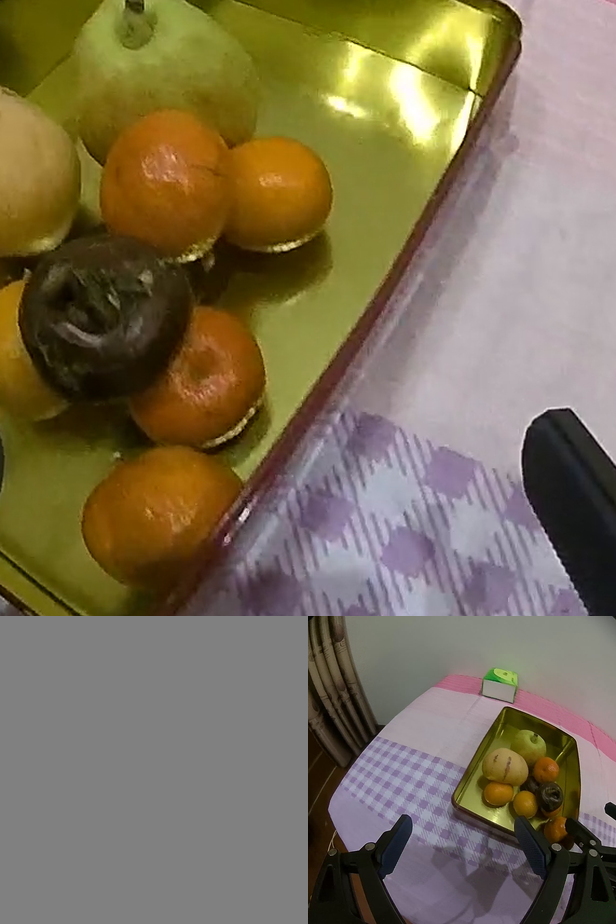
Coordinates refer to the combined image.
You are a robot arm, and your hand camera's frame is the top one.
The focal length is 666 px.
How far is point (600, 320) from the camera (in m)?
0.199
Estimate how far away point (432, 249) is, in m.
0.217
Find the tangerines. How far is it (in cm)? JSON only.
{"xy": [199, 372], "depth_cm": 16.4}
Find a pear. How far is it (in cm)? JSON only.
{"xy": [166, 65], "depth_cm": 18.9}
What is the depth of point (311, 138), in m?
0.244
